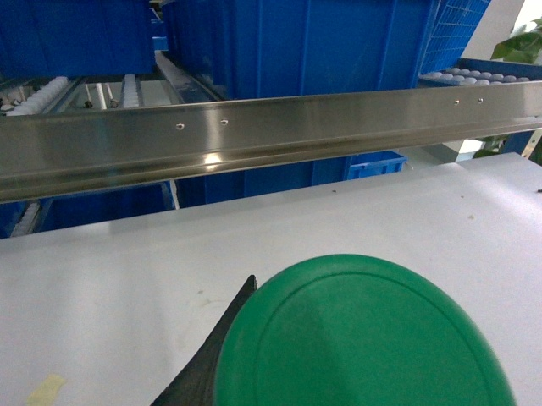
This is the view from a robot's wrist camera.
Along the viewing direction, how far away is the surface at 103,288?
Answer:
Approximately 40.9 cm.
Identify whichever of the surface at 125,334 and the surface at 130,235 lies farther from the camera.
Answer:
The surface at 130,235.
From where this photo was taken, how far away is the surface at 291,119?
Answer:
Approximately 47.5 cm.
